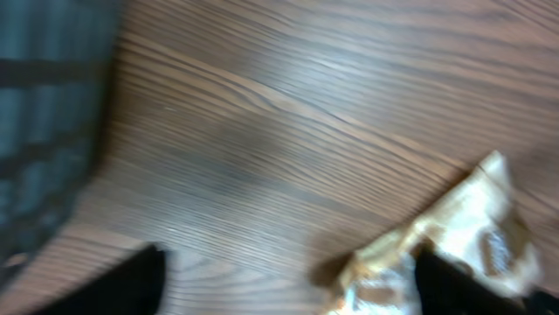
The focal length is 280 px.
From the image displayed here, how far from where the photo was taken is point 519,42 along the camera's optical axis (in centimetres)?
22.9

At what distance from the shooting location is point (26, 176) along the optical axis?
12.5 centimetres

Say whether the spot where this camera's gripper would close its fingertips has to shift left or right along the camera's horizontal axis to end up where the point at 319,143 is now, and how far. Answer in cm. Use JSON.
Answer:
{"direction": "right", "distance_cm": 3.3}

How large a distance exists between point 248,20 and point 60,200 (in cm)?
17.2

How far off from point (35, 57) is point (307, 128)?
171mm

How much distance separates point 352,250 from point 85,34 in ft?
0.848

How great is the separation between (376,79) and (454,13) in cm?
7.7

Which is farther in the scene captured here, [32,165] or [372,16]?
[372,16]

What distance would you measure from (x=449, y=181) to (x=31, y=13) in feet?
0.987

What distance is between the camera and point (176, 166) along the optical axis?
23.4 cm

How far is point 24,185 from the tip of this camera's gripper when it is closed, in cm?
12.0

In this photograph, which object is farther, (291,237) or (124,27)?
(291,237)

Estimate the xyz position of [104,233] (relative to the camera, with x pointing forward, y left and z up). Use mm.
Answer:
(245, 154, -65)

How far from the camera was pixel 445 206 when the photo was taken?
0.248 metres

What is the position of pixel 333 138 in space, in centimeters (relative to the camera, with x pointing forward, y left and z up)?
(23.8, -4.3, 1.7)

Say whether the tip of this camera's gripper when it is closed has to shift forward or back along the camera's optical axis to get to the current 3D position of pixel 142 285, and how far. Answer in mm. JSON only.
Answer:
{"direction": "back", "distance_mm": 20}

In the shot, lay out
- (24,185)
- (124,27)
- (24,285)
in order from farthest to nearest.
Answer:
1. (24,285)
2. (124,27)
3. (24,185)

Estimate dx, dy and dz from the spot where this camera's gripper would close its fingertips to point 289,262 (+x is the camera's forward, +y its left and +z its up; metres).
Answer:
(0.174, -0.009, -0.065)

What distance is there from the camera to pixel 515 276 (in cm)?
29.5

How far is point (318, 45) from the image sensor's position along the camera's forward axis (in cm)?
21.7

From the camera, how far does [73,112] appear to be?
5.85 inches

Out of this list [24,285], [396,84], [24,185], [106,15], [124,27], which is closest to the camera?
[24,185]

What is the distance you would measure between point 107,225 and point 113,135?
8.1 centimetres

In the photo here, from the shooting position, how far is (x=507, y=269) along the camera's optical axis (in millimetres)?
276

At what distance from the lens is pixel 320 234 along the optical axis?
263 mm

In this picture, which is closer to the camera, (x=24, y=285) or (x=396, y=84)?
(x=396, y=84)

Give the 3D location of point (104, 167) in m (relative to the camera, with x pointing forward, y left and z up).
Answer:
(0.229, 0.144, -0.007)
